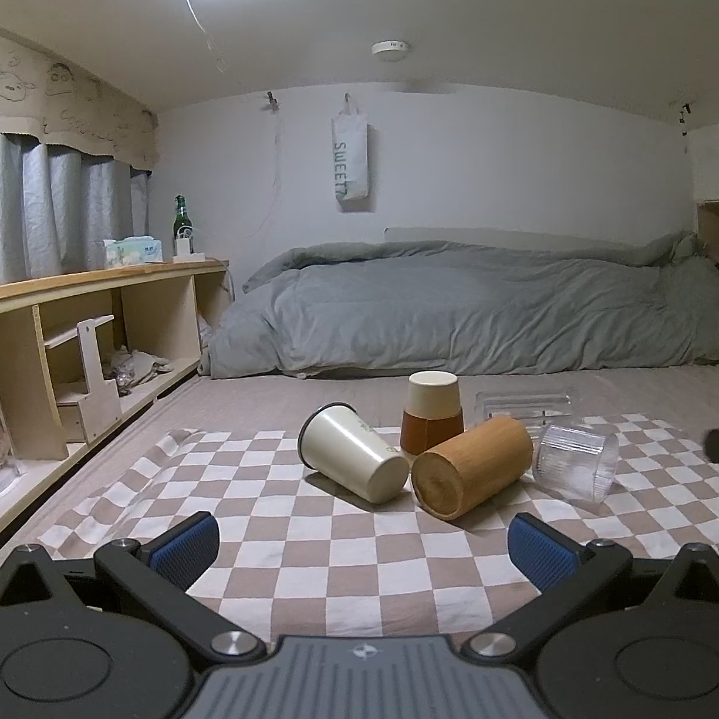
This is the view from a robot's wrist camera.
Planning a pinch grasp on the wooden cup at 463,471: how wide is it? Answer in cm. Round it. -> 7 centimeters
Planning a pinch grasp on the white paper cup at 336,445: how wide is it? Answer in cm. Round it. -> 7 centimeters
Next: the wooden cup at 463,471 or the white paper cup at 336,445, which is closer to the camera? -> the wooden cup
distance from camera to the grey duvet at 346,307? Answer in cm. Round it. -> 115 centimeters
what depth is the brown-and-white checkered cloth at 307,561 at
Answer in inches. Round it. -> 14 inches
